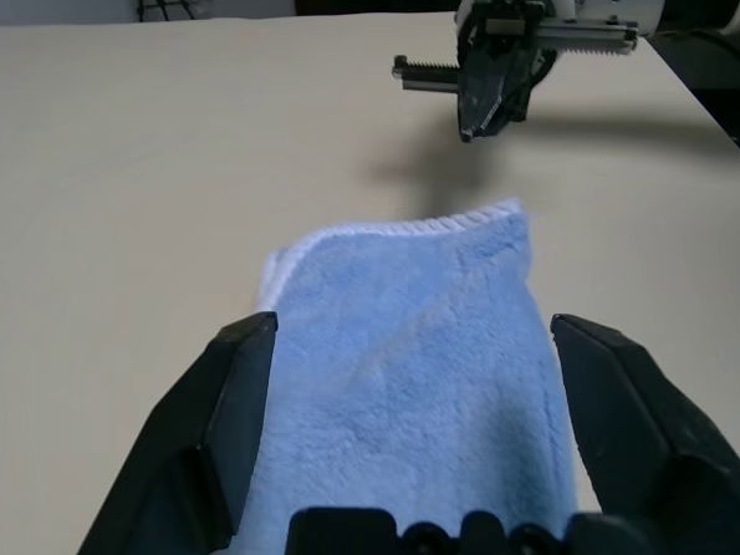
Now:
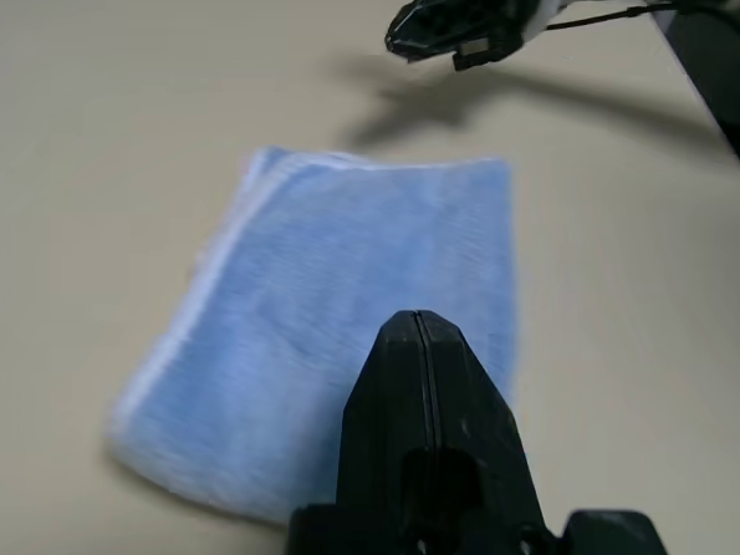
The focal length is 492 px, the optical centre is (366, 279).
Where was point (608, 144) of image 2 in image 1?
[624, 191]
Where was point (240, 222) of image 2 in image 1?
hidden
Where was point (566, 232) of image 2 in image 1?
[600, 314]
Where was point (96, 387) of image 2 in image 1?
out of view
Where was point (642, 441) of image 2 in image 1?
out of view
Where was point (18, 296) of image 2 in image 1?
[44, 510]
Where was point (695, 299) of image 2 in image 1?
out of view
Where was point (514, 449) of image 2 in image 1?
on the gripper
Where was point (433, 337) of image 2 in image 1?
on the gripper
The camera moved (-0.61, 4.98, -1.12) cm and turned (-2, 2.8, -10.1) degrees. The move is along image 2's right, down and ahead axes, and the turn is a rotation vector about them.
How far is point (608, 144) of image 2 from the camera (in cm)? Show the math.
Same point in image 1: (624, 191)
Lens distortion: small
Corrected for the turn = (624, 191) rotated by (2, -2.8, 10.1) degrees = (608, 219)
Parallax in y = 219 - 144 = 75 px
Pixels from centre = 219 - 279 = -60 px
Depth = (focal length * move down - pixels from centre * move ahead) / parallax = (492 * 4.98 - (-60) * (-1.12)) / 75 = (2450.16 - 67.2) / 75 = 2382.96 / 75 = 31.8 cm
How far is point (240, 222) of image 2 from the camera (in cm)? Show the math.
Same point in image 1: hidden, so can't triangulate
Depth by eye: about 21.3 cm
